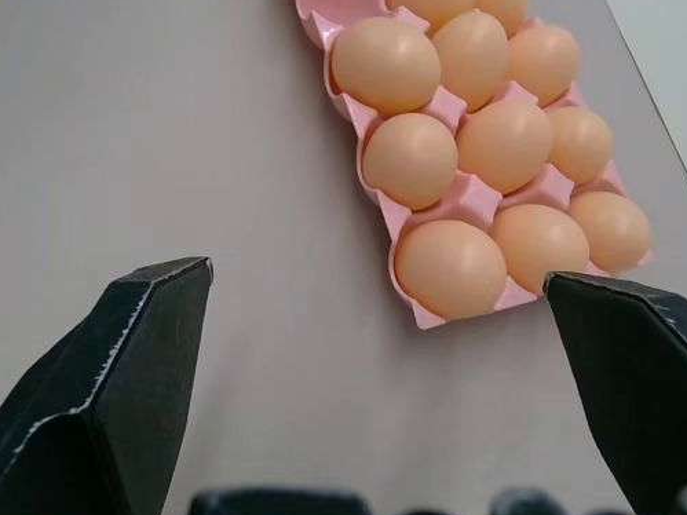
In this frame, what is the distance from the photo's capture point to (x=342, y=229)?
23.5 cm

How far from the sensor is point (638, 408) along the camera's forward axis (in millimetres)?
76

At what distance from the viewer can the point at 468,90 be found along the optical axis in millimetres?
244

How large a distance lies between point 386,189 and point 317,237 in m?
0.04

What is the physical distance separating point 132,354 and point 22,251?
0.508 ft

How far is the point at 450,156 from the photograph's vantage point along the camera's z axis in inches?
8.40

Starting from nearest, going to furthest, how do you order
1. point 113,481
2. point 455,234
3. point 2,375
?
point 113,481 < point 2,375 < point 455,234

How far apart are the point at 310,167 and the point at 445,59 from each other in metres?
0.08

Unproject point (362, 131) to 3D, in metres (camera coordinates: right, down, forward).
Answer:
(0.008, -0.051, 0.220)

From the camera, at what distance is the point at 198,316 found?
0.323 feet

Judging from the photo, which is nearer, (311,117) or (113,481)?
(113,481)

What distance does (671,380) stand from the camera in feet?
0.22

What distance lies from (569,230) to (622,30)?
23.6cm

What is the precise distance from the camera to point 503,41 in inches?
9.71

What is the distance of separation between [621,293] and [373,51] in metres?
0.17

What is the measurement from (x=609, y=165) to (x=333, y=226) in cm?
14.0

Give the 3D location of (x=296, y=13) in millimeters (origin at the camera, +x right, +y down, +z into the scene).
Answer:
(-24, -126, 278)

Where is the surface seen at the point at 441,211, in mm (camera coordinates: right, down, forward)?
(40, -19, 223)

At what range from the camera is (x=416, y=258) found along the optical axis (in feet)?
0.68

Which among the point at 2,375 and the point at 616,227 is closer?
the point at 2,375

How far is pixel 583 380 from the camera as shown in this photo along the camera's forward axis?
93mm

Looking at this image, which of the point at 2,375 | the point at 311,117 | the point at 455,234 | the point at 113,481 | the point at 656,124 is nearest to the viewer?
the point at 113,481
